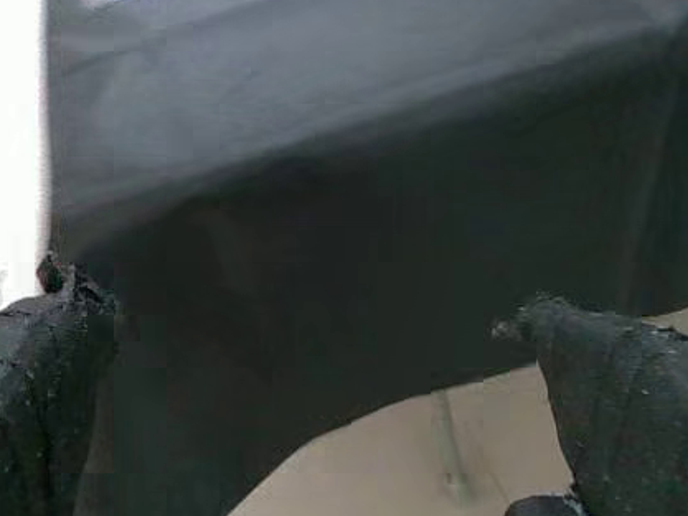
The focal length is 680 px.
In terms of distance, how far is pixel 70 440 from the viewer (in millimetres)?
80

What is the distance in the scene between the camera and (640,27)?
31.7 centimetres

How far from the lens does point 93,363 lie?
88 millimetres

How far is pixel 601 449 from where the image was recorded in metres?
0.087

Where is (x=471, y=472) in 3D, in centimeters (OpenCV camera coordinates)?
(15.2, 25.8, 83.5)

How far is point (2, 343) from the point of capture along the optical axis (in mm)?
74

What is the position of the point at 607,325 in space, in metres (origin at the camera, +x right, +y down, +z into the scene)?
(0.035, 0.009, 0.093)

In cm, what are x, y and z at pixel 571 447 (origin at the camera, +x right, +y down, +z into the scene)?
(3.1, 2.6, 9.5)

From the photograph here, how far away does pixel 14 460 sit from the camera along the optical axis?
0.067 m

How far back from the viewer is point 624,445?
83 millimetres

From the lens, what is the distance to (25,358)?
0.073 metres

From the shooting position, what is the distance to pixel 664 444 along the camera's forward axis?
76 millimetres
